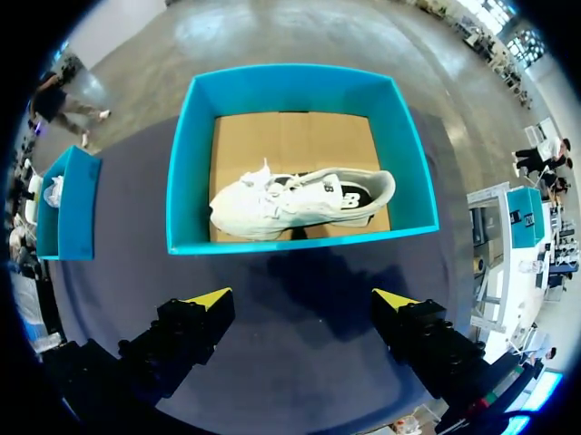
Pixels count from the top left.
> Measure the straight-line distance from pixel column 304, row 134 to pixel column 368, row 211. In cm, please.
21.4
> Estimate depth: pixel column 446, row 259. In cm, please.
38.1
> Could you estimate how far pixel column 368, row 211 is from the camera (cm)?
26.8
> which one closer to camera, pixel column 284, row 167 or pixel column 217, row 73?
pixel column 217, row 73
